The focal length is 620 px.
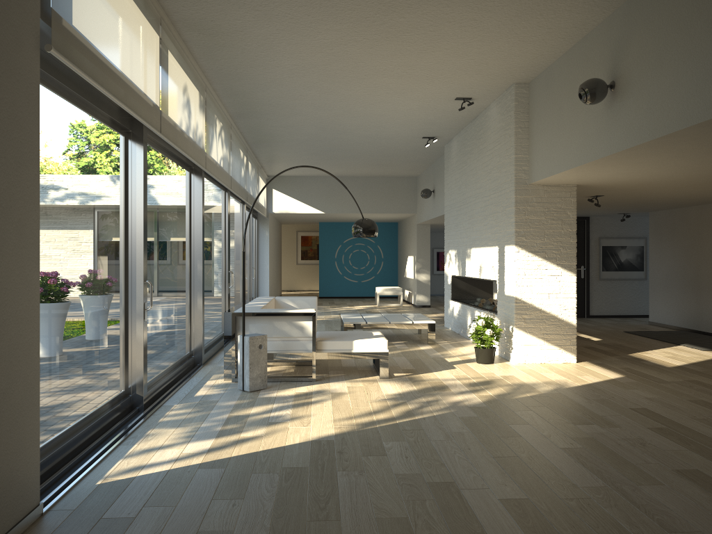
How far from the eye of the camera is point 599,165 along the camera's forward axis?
5.39 m

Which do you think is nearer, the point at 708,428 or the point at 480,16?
the point at 708,428

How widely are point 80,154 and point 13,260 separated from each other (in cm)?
146

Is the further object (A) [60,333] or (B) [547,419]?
(B) [547,419]

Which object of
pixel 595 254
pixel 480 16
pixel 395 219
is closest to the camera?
pixel 480 16

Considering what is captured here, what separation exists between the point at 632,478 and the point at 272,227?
1279 cm

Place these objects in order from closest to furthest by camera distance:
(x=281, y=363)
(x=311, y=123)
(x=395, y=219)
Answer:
(x=281, y=363) → (x=311, y=123) → (x=395, y=219)

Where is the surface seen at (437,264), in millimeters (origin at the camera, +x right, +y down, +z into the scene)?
(2518, 170, 19005)

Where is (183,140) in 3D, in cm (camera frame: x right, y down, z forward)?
(-154, -107, 552)

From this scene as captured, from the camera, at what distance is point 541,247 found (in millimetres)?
6716

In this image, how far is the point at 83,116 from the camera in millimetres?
3817

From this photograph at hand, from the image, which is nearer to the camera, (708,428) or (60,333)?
(60,333)

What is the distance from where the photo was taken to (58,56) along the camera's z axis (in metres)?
2.85

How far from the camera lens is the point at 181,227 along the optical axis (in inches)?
241

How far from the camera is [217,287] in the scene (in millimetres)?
7799

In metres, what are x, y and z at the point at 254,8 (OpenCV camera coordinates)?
(-0.78, -1.91, 4.71)

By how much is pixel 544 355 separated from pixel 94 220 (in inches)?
189

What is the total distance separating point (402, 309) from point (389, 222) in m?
4.47

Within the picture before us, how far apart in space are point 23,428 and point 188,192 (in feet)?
13.7

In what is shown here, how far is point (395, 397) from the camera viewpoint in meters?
5.07

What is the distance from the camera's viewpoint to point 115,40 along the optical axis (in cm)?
366

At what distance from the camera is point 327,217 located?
616 inches

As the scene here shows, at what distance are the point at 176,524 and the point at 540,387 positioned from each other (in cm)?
370
